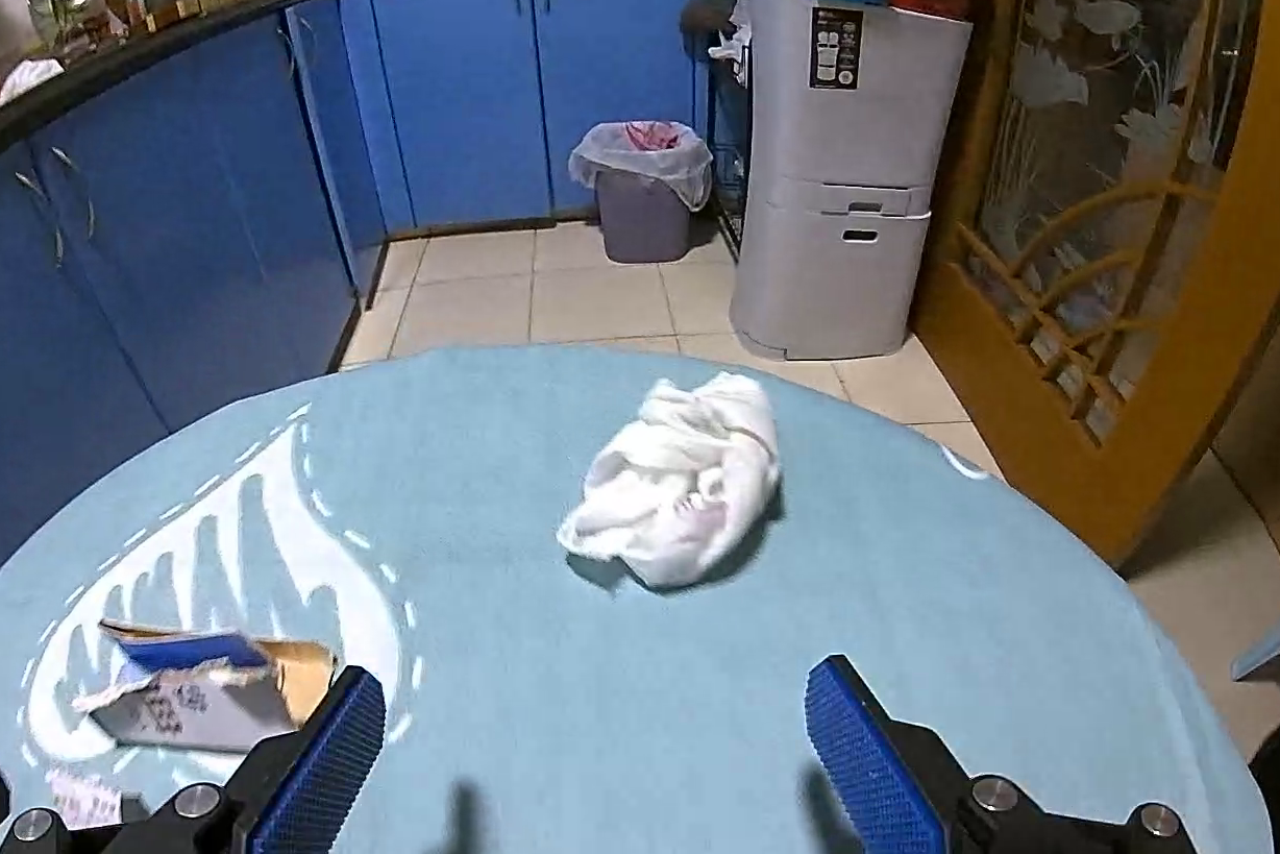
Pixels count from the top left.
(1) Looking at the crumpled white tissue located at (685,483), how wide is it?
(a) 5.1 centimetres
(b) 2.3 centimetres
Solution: (a) 5.1 centimetres
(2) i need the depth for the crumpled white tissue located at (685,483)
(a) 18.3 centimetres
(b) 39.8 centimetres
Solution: (a) 18.3 centimetres
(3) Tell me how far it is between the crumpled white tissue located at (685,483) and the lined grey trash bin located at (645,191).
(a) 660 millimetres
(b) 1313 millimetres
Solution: (b) 1313 millimetres
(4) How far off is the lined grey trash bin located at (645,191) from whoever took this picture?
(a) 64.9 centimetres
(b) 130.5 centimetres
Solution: (b) 130.5 centimetres
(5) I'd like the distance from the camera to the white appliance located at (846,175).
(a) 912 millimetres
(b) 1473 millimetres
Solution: (a) 912 millimetres
